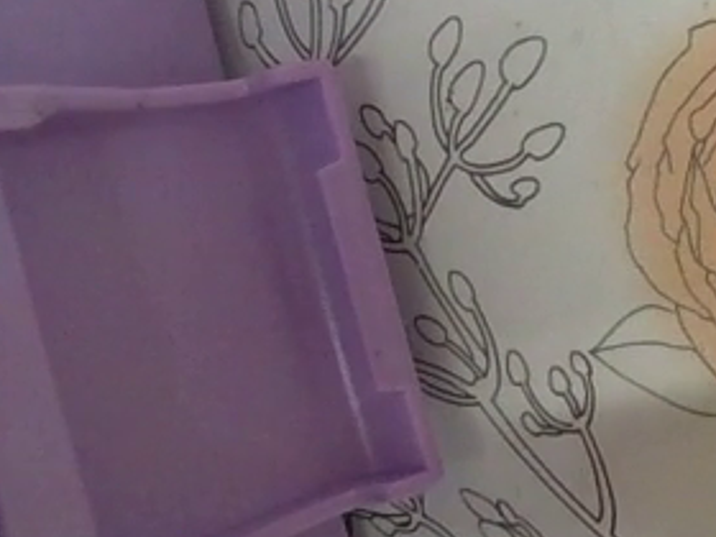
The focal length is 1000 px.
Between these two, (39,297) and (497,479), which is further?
(497,479)

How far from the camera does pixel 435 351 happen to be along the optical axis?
115 mm

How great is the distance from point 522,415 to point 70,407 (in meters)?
0.047

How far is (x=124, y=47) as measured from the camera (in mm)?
109

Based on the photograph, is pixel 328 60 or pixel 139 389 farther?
pixel 328 60

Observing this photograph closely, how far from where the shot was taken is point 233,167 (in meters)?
0.108

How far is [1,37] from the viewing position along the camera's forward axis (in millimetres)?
99

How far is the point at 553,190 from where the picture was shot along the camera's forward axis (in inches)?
4.03

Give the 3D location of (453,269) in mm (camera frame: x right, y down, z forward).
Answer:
(11, 0, 112)

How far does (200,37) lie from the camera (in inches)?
4.76

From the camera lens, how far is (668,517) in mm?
100

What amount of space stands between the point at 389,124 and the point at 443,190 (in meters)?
0.010

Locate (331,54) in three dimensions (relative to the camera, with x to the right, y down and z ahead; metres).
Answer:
(-0.003, -0.025, 0.118)

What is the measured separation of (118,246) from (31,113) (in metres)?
0.015

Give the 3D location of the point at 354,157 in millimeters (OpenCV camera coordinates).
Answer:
(0, -12, 112)

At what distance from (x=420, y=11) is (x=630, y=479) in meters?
0.055

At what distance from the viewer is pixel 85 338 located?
9.4 centimetres

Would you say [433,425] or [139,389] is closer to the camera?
[139,389]

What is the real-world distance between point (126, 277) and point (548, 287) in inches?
1.67

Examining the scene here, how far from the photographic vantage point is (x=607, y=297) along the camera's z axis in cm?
10.0

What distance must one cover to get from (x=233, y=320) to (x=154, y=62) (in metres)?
0.030
